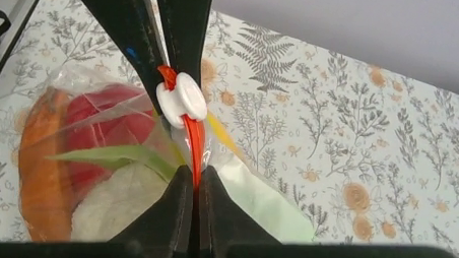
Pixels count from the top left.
<question>Sighting down the gripper, is the small white slider located at (186, 99) within 0.019 m of that line? (yes/no)</question>
<answer>no</answer>
